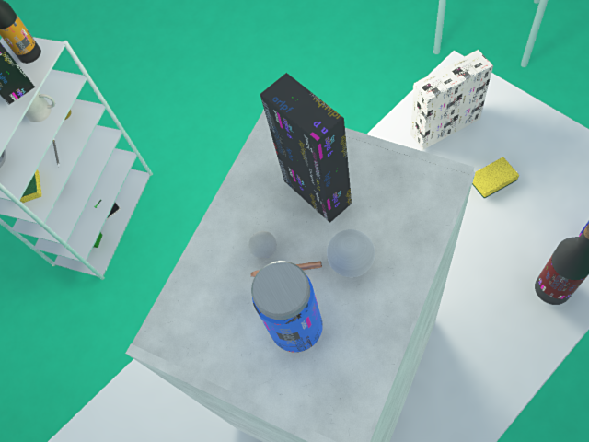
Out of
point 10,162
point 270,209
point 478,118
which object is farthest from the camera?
point 10,162

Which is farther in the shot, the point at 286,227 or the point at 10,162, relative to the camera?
the point at 10,162

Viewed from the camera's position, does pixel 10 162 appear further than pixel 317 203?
Yes

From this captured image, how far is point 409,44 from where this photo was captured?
282.0 cm

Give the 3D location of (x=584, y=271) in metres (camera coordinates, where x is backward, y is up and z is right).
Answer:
(-1.163, -0.095, 0.549)

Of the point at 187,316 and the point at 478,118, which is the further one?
the point at 478,118

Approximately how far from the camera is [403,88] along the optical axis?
271.3cm

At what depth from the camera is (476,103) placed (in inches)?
58.58

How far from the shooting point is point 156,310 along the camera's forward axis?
749 mm

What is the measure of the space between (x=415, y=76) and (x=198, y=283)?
7.229 ft

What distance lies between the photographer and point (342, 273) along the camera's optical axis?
708 millimetres

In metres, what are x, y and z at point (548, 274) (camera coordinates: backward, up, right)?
(-1.253, -0.110, 0.517)

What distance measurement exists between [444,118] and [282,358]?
0.944 m

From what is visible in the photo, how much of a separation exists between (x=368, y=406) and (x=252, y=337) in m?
0.155

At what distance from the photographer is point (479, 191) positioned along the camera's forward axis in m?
1.466

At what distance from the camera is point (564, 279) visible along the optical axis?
1209 millimetres

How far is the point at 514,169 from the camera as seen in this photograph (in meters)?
1.463

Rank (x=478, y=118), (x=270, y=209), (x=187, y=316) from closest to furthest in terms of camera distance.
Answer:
(x=187, y=316) → (x=270, y=209) → (x=478, y=118)

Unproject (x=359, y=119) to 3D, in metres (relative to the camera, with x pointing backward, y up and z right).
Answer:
(-2.670, 0.445, 0.283)

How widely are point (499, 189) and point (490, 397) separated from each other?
488 millimetres

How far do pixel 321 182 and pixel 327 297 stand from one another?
142 mm

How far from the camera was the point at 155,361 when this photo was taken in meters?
0.720

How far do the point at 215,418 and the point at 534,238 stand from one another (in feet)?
2.696
